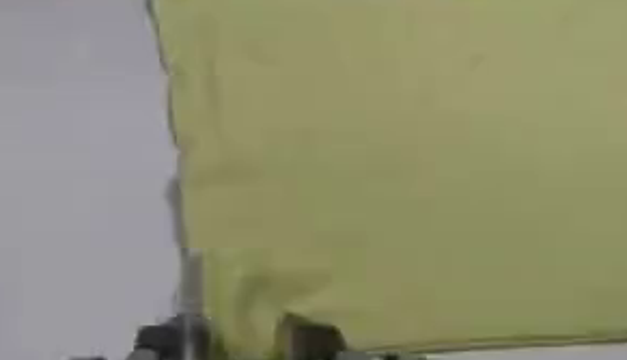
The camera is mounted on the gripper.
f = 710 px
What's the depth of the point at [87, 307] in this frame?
24.3 cm
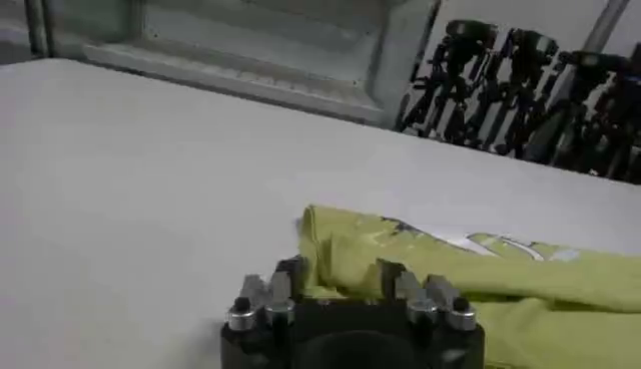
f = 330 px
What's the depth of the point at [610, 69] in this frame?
118.1 cm
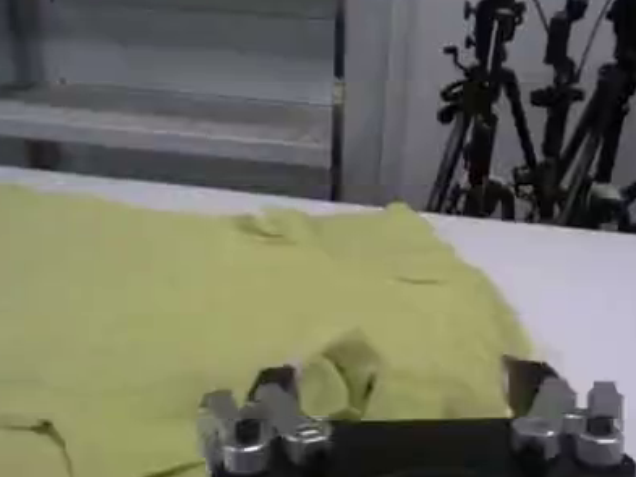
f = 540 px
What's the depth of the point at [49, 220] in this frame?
51.2 cm
